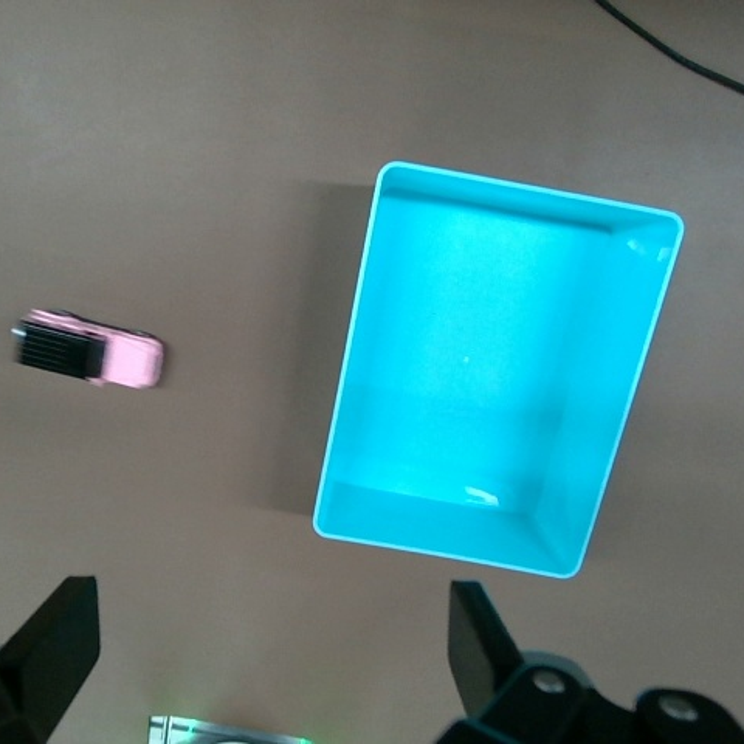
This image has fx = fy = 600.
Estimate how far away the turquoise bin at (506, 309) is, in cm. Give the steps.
True span: about 25.7 cm
Opposite edges: (345, 345), (632, 399)
Apparent span = sqrt((632 - 345)^2 + (399 - 345)^2) = 292 px
Depth = focal length * true span / apparent span = 600 * 25.7 / 292 = 52.8 cm
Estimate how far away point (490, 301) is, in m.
0.574
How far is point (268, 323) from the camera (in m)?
0.591
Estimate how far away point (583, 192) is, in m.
0.551
